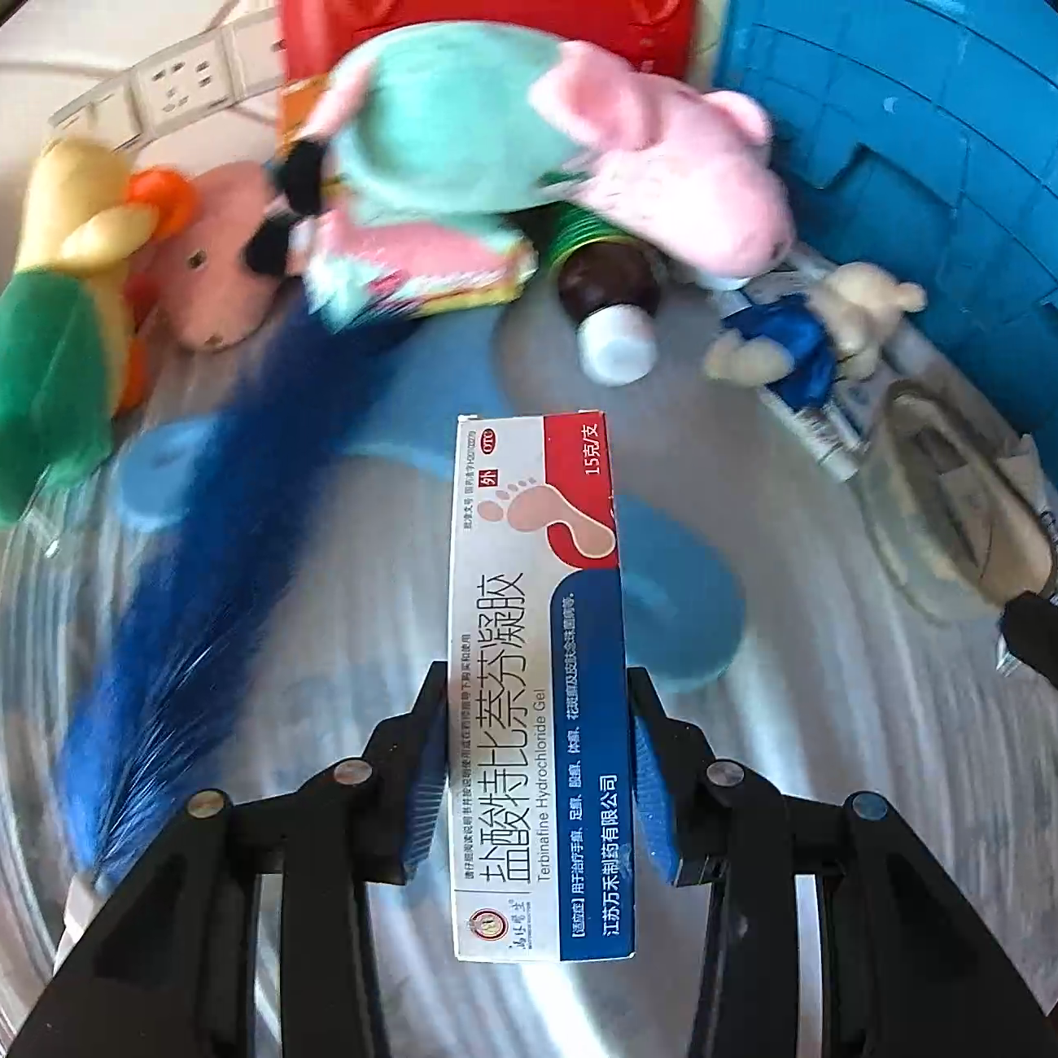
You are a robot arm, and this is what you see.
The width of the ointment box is 3.6 cm.
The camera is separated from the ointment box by 10.0 cm.
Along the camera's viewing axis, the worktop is 13.9 cm out.
